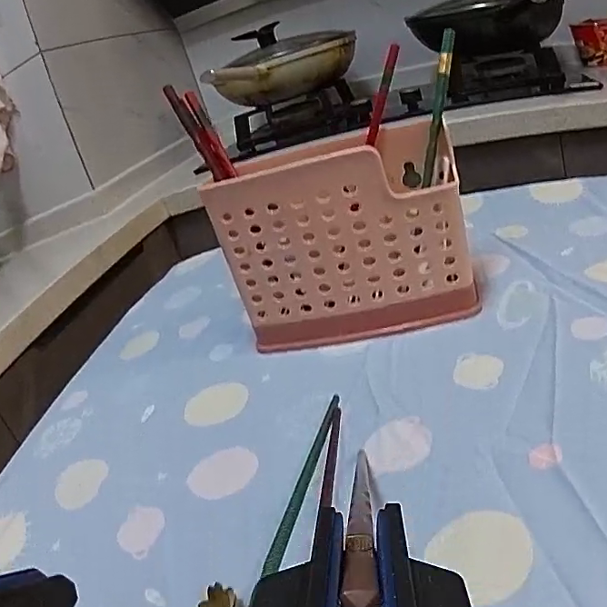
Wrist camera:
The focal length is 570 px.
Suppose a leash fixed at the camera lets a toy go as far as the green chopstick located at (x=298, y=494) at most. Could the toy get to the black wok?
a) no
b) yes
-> a
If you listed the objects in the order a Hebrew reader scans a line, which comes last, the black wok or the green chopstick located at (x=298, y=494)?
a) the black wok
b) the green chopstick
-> b
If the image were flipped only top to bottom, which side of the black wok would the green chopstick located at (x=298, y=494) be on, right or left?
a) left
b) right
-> a
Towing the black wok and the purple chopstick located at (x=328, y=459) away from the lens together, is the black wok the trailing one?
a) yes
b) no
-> b
